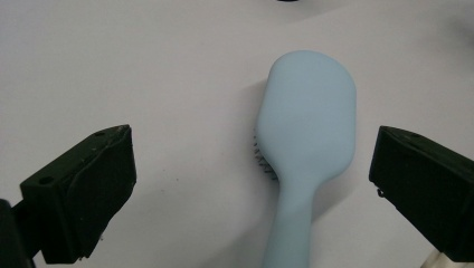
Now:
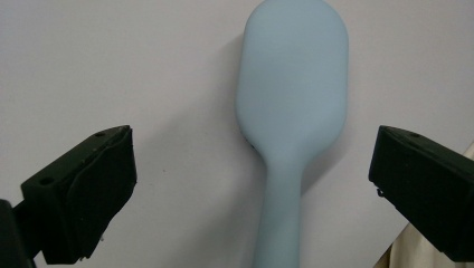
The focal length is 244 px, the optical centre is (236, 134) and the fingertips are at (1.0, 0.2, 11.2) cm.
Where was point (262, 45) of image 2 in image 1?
[284, 83]
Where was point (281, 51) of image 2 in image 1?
[299, 90]
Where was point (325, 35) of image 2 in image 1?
[337, 83]
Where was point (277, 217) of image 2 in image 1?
[289, 230]
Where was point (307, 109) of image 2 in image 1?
[321, 136]
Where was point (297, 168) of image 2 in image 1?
[310, 186]
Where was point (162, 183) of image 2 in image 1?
[173, 191]
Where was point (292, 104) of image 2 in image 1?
[307, 130]
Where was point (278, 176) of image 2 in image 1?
[290, 190]
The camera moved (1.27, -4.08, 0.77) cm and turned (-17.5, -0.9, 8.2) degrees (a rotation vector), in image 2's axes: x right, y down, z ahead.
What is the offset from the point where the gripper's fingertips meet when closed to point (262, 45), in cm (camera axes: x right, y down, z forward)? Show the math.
Same point in image 1: (284, 83)
Lens distortion: small
Corrected for the turn = (284, 83) rotated by (17.5, 0.9, -8.2) degrees = (280, -11)
Disparity in y = -11 − 45 = -56 px
Pixels from centre = -11 − 134 = -145 px
Depth = (focal length × move down − pixels from centre × move ahead) ÷ disparity = (244 × (-4.08) − (-145) × 0.77) ÷ (-56) = (-995.52 − (-111.65)) ÷ (-56) = -883.87 ÷ (-56) = 15.8 cm
Right of the camera = (x − centre x) × depth ÷ focal length = (262 − 236) × 15.8 ÷ 244 = 1.7 cm
Down from the camera = (y − centre y) × depth ÷ focal length = (45 − 134) × 15.8 ÷ 244 = -5.8 cm
From the fingertips = (right, down, depth) − fingertips = (1.7, -5.8, 15.8) − (1.0, 0.2, 11.2) = (0.7, -6.0, 4.6) cm
Between the fingers? no
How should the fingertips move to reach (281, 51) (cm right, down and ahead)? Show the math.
Same point in image 1: (299, 90)
Lens distortion: small
Corrected for the turn = (299, 90) rotated by (17.5, 0.9, -8.2) degrees = (297, -5)
Disparity in y = -5 − 51 = -56 px
Pixels from centre = -5 − 134 = -139 px
Depth = (focal length × move down − pixels from centre × move ahead) ÷ disparity = (244 × (-4.08) − (-139) × 0.77) ÷ (-56) = (-995.52 − (-107.03)) ÷ (-56) = -888.49 ÷ (-56) = 15.9 cm
Right of the camera = (x − centre x) × depth ÷ focal length = (281 − 236) × 15.9 ÷ 244 = 2.9 cm
Down from the camera = (y − centre y) × depth ÷ focal length = (51 − 134) × 15.9 ÷ 244 = -5.4 cm
From the fingertips = (right, down, depth) − fingertips = (2.9, -5.4, 15.9) − (1.0, 0.2, 11.2) = (1.9, -5.6, 4.7) cm
Between the fingers? no
